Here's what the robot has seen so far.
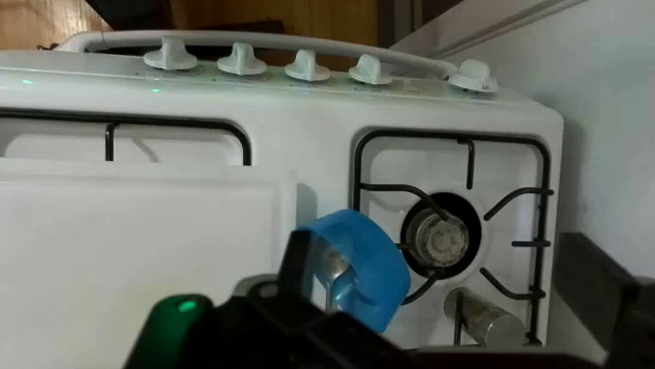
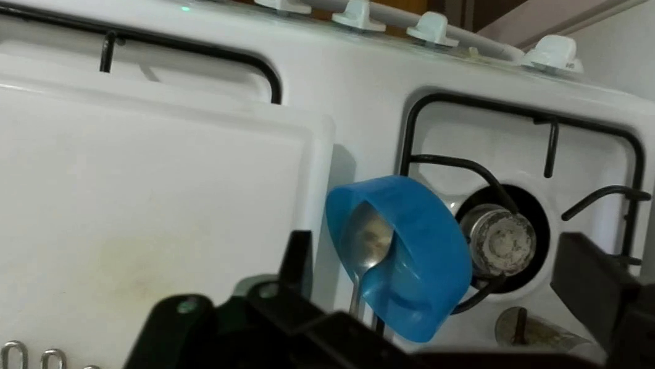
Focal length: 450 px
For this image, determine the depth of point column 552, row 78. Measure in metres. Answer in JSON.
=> {"result_m": 0.418}
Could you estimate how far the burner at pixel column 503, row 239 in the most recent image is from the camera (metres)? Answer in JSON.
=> {"result_m": 0.391}
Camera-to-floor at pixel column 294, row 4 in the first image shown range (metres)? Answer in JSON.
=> {"result_m": 1.358}
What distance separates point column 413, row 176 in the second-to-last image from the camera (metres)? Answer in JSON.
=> {"result_m": 0.488}
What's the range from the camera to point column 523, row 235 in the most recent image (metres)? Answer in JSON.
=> {"result_m": 0.392}
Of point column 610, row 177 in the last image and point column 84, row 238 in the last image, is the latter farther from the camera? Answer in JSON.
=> {"result": false}
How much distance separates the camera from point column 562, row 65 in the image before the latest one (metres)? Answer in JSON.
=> {"result_m": 0.568}
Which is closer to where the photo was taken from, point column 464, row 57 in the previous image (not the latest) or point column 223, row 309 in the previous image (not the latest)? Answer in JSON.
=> {"result": "point column 223, row 309 in the previous image (not the latest)"}
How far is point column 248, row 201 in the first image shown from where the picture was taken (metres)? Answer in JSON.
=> {"result_m": 0.398}
